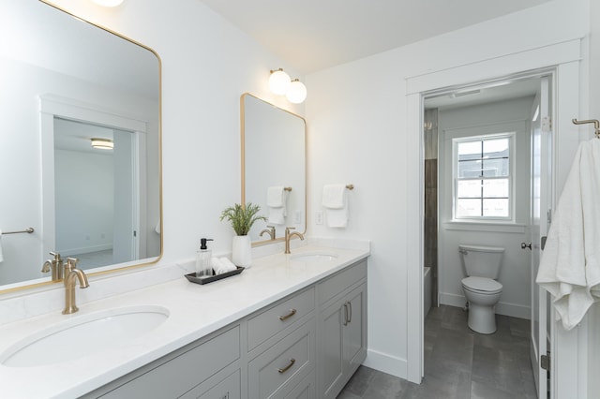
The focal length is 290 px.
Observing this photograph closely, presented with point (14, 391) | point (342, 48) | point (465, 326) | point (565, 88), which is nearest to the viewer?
point (14, 391)

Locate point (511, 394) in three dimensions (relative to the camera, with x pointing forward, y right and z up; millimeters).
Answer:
(1879, 1386, -1282)

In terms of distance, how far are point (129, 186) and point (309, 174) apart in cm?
150

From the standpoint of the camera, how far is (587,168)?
1.36m

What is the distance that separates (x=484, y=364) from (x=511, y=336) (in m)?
0.69

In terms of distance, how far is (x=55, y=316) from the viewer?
3.36ft

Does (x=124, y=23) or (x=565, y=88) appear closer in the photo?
(x=124, y=23)

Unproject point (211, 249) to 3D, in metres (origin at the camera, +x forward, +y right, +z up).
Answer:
(1.63, -0.50, -0.29)

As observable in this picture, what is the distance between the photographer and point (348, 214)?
7.56 feet

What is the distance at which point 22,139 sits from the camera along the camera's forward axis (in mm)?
1005

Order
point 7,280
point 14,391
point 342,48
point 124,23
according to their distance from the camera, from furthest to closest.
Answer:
point 342,48 → point 124,23 → point 7,280 → point 14,391

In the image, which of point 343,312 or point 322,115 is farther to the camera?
point 322,115

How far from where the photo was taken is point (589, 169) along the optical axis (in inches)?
53.4

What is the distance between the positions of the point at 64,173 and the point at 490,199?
12.5ft

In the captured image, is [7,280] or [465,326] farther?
[465,326]

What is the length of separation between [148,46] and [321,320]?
65.7 inches

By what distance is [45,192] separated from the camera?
3.46 ft

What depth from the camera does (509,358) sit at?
2297mm

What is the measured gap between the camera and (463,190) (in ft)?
11.4

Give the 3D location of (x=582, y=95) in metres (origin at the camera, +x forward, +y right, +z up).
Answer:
(1.55, 1.53, 0.56)

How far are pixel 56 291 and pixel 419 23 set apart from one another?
2343 millimetres

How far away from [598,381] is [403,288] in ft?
3.36

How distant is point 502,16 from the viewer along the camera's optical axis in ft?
5.72
